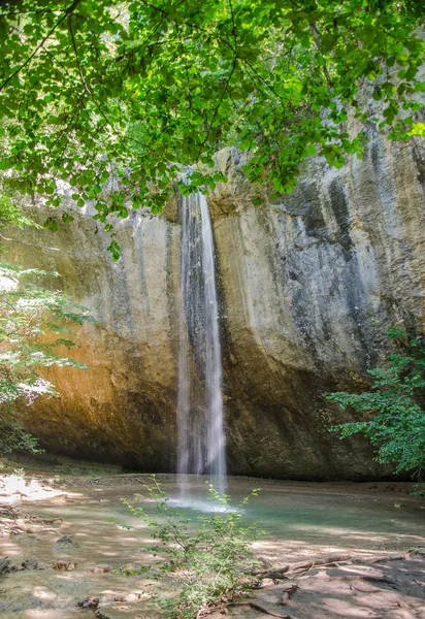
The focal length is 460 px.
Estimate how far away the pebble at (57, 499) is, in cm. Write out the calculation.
Endpoints: (49, 501), (67, 497)
True size: about 37.0 cm
Size in pixels = sqrt((67 - 49)^2 + (501 - 497)^2) = 18 px
Depth = focal length * true size / size in pixels = 460 * 37.0 / 18 = 945.6 cm
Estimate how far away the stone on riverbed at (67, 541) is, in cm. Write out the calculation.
Endpoints: (55, 543), (77, 543)
True size: about 24.9 cm
Size in pixels = 77 - 55 = 22 px
Depth = focal length * true size / size in pixels = 460 * 24.9 / 22 = 520.6 cm
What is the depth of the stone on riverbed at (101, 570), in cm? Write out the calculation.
Endpoints: (90, 570), (111, 568)
True size: about 20.0 cm
Size in pixels = sqrt((111 - 90)^2 + (570 - 568)^2) = 21 px
Depth = focal length * true size / size in pixels = 460 * 20.0 / 21 = 438.1 cm
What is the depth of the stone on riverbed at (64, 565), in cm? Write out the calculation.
Endpoints: (52, 564), (76, 567)
True size: about 22.1 cm
Size in pixels = sqrt((76 - 52)^2 + (567 - 564)^2) = 24 px
Depth = focal length * true size / size in pixels = 460 * 22.1 / 24 = 423.6 cm
